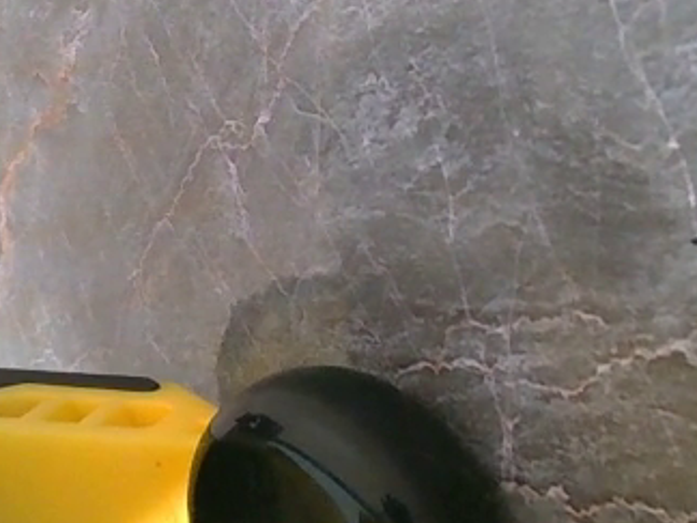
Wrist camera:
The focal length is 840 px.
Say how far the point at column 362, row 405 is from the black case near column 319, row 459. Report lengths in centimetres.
0.8 cm
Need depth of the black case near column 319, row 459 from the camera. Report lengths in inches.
3.8 in
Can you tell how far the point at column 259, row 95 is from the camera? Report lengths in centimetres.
12.5 cm
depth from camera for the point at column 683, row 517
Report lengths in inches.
3.2 in
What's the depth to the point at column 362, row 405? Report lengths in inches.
4.0 in
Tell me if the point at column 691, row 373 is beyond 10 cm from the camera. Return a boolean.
false
